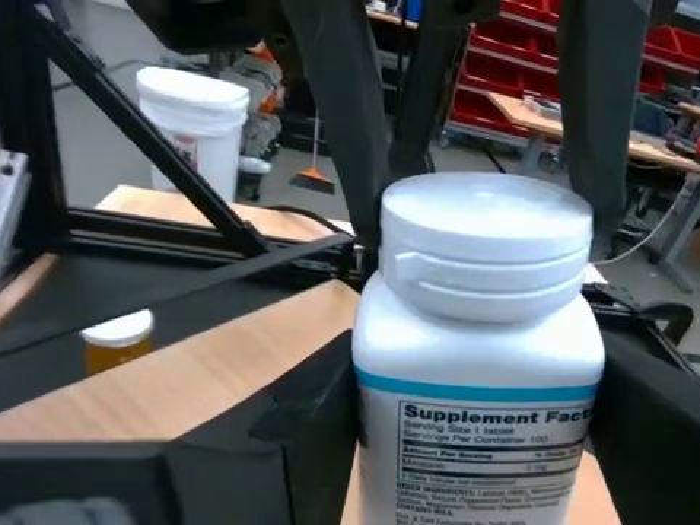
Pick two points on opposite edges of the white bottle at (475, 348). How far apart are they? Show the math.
True size ≈ 4.5 cm
Opposite edges: (353, 348), (603, 348)
Size in the image = 603 - 353 = 250 px
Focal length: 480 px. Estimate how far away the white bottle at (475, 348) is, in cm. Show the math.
Distance from the camera = focal length · true size / size in the image = 480 · 4.5 / 250 = 8.6 cm
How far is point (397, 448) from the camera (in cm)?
8.6
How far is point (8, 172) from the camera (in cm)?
42.7
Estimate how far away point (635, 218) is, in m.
3.399
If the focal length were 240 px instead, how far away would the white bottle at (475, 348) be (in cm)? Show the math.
Distance from the camera = focal length · true size / size in the image = 240 · 4.5 / 250 = 4.3 cm
